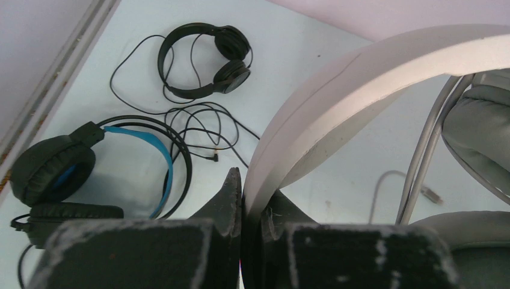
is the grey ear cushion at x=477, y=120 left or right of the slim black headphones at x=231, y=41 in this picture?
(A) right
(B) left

A

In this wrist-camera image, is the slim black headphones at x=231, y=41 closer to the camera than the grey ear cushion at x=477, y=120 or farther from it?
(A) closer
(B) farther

B

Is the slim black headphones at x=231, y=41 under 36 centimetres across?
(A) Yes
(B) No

A

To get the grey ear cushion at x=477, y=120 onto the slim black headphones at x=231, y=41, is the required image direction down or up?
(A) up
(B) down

A

